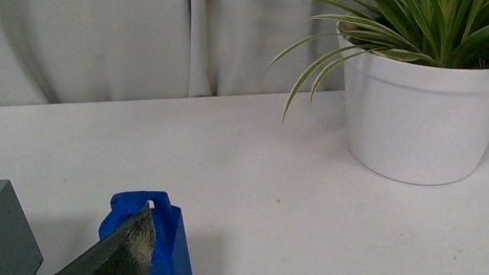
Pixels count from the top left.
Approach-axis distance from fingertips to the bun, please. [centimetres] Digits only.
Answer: Not in the image
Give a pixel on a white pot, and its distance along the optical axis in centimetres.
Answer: (427, 114), 36.0 cm
